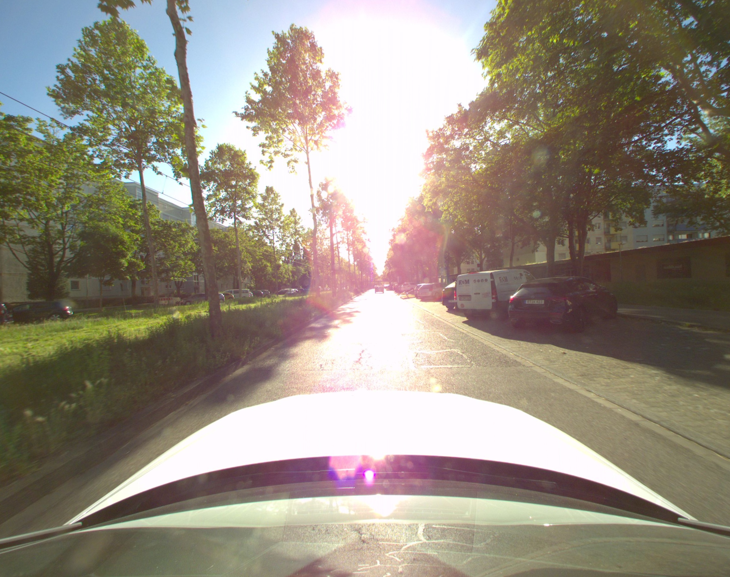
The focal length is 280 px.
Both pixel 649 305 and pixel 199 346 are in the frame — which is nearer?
pixel 199 346

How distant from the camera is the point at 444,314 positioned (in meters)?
13.3

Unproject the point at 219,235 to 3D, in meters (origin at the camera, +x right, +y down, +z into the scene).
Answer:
(-25.61, -9.28, 49.87)

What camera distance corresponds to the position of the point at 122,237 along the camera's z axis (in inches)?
1013

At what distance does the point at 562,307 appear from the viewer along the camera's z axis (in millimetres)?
7098

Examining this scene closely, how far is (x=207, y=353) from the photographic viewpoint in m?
5.12

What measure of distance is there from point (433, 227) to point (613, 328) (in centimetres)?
3429

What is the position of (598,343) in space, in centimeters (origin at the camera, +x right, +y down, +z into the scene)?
(511, 118, 605)

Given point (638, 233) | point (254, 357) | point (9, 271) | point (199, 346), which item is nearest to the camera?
point (199, 346)

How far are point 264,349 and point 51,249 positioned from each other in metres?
34.0

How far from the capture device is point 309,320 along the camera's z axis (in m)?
11.4

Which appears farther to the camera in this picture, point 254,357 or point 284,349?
point 284,349

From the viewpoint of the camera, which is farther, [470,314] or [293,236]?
[293,236]

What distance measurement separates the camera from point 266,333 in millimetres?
7649

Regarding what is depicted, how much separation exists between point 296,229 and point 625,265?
47.8 m

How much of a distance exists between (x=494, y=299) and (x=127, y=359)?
10.1 m

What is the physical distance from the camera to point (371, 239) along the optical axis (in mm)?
54449

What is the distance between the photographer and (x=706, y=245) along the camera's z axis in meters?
22.9

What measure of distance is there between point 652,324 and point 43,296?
4935 centimetres

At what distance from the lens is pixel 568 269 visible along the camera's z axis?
41832 mm

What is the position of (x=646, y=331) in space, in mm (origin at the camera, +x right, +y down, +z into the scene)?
(6920, 1036, 6770)

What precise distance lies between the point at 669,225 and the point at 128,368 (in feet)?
260

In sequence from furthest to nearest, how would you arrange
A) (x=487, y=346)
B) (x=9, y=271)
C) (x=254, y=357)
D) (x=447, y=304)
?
1. (x=9, y=271)
2. (x=447, y=304)
3. (x=487, y=346)
4. (x=254, y=357)
